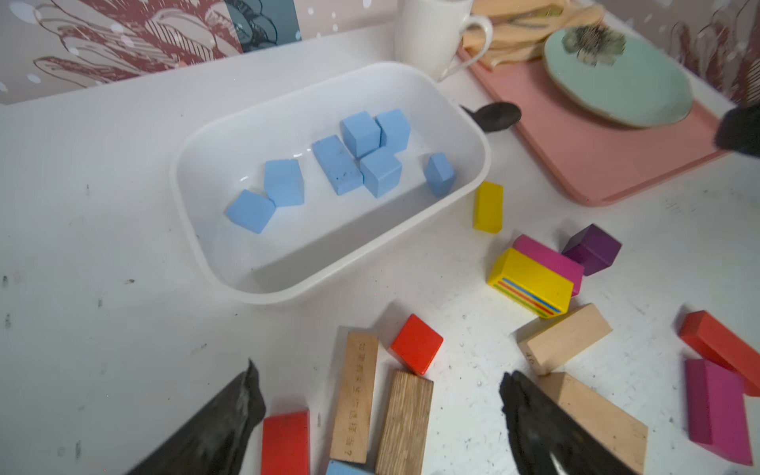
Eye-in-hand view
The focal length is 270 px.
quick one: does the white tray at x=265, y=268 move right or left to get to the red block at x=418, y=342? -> Right.
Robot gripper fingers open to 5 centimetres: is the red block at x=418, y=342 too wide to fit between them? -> No.
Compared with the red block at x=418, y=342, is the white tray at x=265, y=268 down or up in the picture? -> Up.
